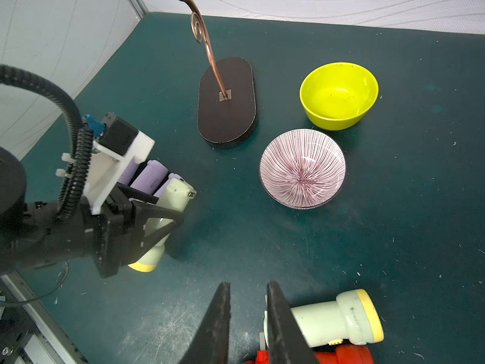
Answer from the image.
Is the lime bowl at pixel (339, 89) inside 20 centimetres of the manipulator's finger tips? no
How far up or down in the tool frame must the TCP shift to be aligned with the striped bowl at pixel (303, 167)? down: 4.4 centimetres
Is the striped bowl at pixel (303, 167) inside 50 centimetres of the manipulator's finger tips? yes
